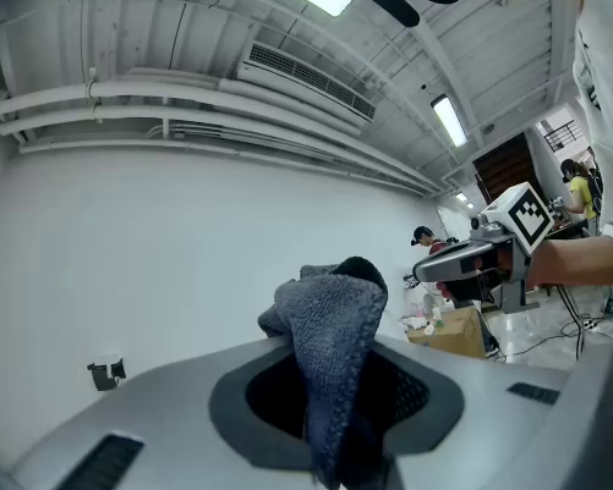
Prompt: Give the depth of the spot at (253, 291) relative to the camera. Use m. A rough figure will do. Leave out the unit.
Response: 1.20

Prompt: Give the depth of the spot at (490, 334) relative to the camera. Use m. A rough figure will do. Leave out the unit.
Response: 1.18

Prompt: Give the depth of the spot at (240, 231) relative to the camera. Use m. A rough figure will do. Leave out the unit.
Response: 1.30

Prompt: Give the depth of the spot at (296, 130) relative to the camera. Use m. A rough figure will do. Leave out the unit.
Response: 1.46

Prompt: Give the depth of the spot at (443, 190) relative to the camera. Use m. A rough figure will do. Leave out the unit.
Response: 3.37

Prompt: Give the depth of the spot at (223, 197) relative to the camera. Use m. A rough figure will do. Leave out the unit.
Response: 1.31

